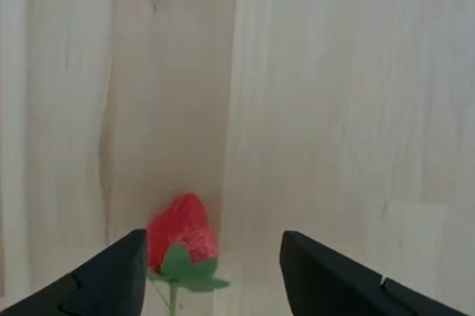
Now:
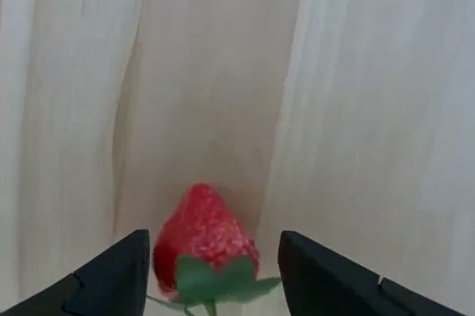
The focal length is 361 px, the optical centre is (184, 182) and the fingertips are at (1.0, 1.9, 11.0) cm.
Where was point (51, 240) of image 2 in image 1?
[56, 250]
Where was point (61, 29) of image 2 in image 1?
[50, 74]
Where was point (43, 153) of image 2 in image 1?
[44, 178]
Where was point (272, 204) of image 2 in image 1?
[229, 201]
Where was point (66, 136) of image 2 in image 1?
[61, 162]
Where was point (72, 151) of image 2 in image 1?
[67, 171]
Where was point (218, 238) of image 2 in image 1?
[200, 235]
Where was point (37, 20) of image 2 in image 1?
[30, 69]
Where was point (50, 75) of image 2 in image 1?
[44, 113]
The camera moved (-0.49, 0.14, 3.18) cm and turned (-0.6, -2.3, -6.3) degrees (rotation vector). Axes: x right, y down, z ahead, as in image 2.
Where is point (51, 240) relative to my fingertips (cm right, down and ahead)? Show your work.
Same point in image 1: (56, 250)
Lens distortion: small
Corrected for the turn = (56, 250) rotated by (0.6, 2.3, 6.3) degrees = (66, 232)
Disparity in x = 66 - 51 = 15 px
Pixels from centre = 66 - 184 = -118 px
Depth = (focal length * move right - pixels from centre * move ahead) / disparity = (361 * (-0.49) - (-118) * 3.18) / 15 = (-176.89 - (-375.24)) / 15 = 198.35 / 15 = 13.2 cm
Right of the camera = (x - centre x) * depth / focal length = (51 - 184) * 13.2 / 361 = -4.9 cm
Down from the camera = (y - centre y) * depth / focal length = (240 - 182) * 13.2 / 361 = 2.1 cm
From the fingertips = (right, down, depth) - fingertips = (-4.9, 2.1, 13.2) - (1.0, 1.9, 11.0) = (-5.9, 0.2, 2.2) cm
Between the fingers? no
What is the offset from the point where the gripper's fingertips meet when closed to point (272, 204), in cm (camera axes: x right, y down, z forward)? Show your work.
Same point in image 1: (229, 201)
Lens distortion: small
Corrected for the turn = (229, 201) rotated by (0.6, 2.3, 6.3) degrees = (242, 203)
Disparity in x = 242 - 272 = -30 px
Pixels from centre = 242 - 184 = 58 px
Depth = (focal length * move right - pixels from centre * move ahead) / disparity = (361 * (-0.49) - 58 * 3.18) / (-30) = (-176.89 - 184.44) / (-30) = -361.33 / (-30) = 12.0 cm
Right of the camera = (x - centre x) * depth / focal length = (272 - 184) * 12.0 / 361 = 2.9 cm
Down from the camera = (y - centre y) * depth / focal length = (204 - 182) * 12.0 / 361 = 0.7 cm
From the fingertips = (right, down, depth) - fingertips = (2.9, 0.7, 12.0) - (1.0, 1.9, 11.0) = (1.9, -1.2, 1.0) cm
Between the fingers? maybe
